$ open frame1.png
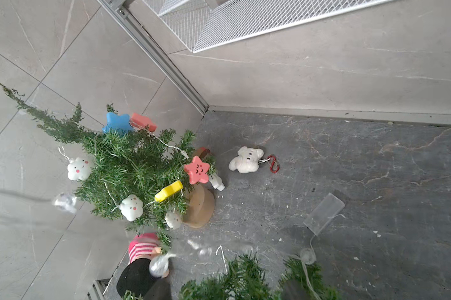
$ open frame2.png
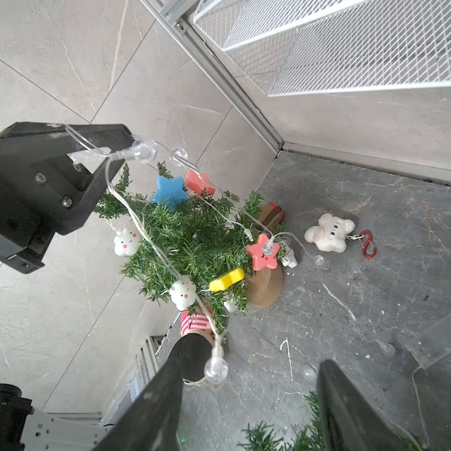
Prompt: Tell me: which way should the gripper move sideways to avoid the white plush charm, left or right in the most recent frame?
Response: Left

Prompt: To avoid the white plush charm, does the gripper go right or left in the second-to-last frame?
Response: Right

